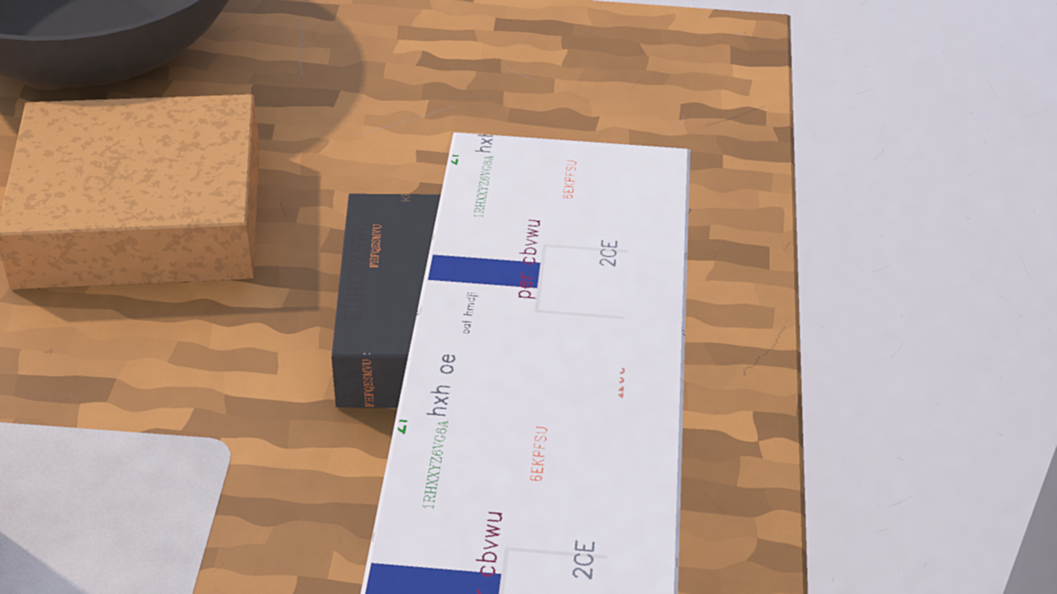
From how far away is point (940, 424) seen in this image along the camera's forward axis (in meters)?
1.684

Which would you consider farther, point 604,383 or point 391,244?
point 391,244

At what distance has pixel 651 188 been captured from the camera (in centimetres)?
37.9

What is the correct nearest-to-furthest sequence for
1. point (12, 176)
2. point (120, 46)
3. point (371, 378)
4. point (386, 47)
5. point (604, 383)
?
1. point (604, 383)
2. point (371, 378)
3. point (12, 176)
4. point (120, 46)
5. point (386, 47)

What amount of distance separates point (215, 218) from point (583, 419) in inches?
12.81

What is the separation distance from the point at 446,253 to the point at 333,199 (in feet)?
1.052

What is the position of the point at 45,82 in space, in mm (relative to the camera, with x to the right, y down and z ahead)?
(-206, -91, 698)

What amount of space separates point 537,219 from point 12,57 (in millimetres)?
379

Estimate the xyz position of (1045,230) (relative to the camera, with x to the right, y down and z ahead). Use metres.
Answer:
(0.604, -0.078, 1.912)

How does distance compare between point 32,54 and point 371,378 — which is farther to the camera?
point 32,54

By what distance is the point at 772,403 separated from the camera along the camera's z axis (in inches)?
23.43

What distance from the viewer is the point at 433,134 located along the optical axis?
707mm

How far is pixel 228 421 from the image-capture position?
1.914 feet

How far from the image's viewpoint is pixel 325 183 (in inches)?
26.83

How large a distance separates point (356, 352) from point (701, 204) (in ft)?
0.585

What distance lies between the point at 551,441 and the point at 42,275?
361 mm

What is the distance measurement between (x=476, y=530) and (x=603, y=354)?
0.053m

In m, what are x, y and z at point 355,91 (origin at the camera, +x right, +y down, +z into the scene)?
(-0.077, -0.092, 0.729)

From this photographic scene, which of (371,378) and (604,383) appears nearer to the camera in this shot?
(604,383)

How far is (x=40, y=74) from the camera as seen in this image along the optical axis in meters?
0.686

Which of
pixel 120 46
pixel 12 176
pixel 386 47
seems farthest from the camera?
pixel 386 47

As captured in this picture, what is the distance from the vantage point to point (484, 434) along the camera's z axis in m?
0.323

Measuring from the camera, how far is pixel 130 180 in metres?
0.635
